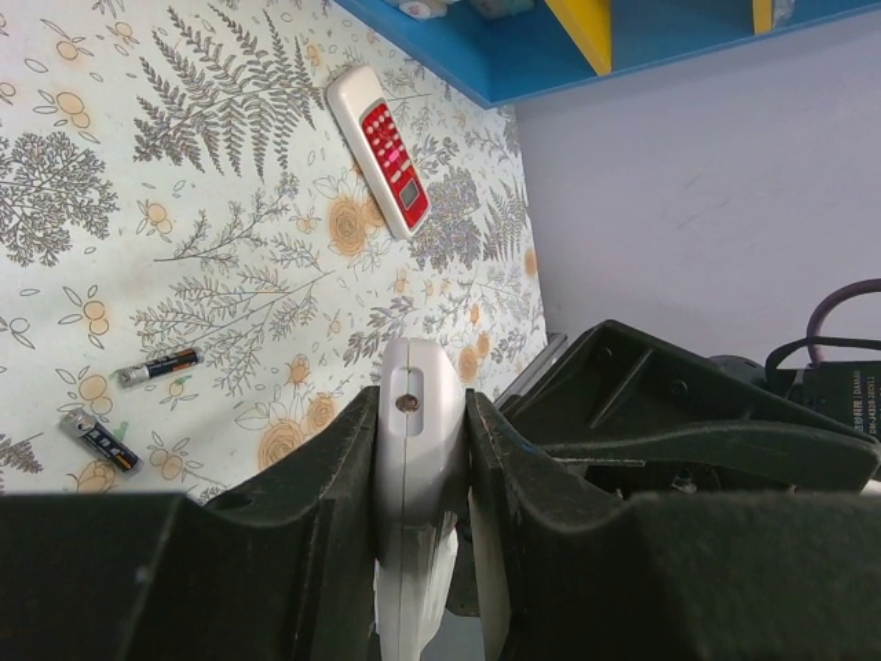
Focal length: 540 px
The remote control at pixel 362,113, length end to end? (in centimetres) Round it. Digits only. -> 13
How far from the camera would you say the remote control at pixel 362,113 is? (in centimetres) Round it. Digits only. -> 40
